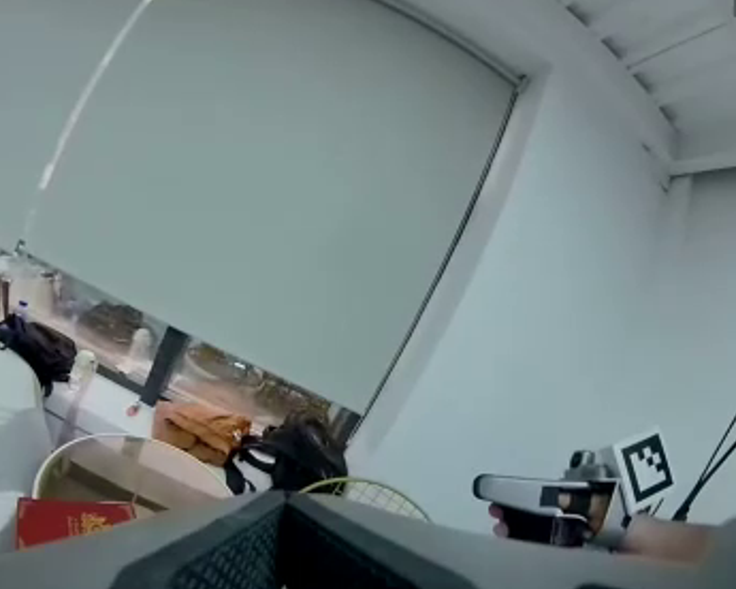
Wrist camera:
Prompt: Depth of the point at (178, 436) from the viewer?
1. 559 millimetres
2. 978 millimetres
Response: 2

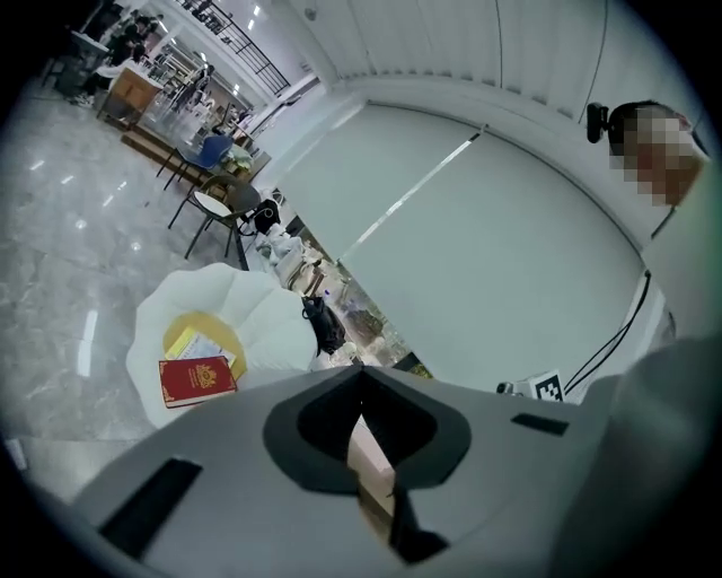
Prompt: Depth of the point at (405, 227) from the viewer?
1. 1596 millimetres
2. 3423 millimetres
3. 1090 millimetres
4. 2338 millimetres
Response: 3

